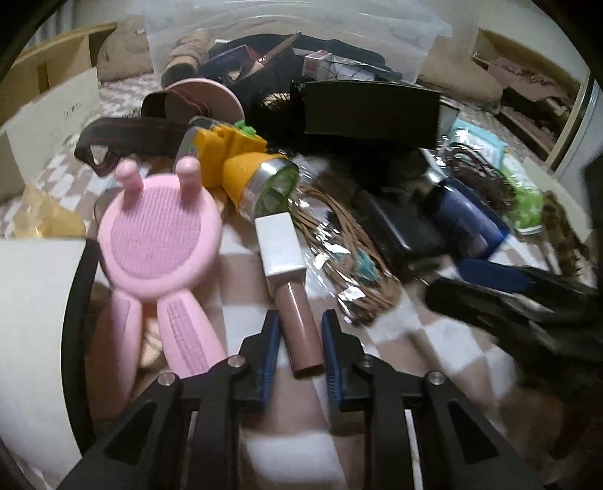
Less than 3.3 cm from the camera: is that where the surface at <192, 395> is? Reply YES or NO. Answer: NO
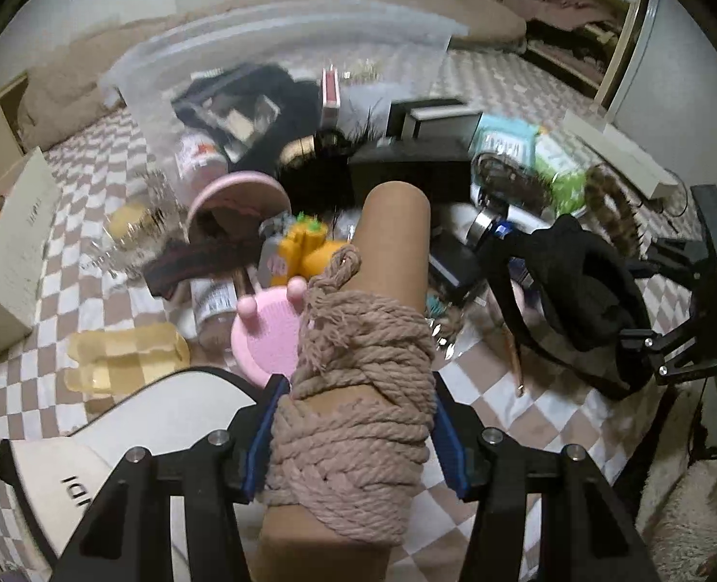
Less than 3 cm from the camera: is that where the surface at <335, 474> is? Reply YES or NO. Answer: NO
